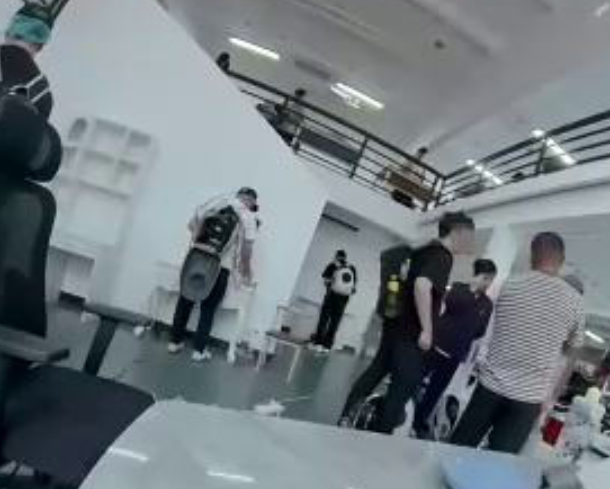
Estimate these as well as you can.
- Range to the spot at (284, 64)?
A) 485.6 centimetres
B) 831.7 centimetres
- B
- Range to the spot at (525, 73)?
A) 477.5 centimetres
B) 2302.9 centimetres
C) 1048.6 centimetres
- A
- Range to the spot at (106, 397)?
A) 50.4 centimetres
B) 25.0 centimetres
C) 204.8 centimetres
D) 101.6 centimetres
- D
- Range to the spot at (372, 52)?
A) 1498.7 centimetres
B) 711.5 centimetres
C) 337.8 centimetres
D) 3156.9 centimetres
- B
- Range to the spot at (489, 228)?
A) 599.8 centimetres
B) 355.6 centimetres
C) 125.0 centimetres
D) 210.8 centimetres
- B
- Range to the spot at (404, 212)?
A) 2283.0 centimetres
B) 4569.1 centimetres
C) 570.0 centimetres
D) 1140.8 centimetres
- C
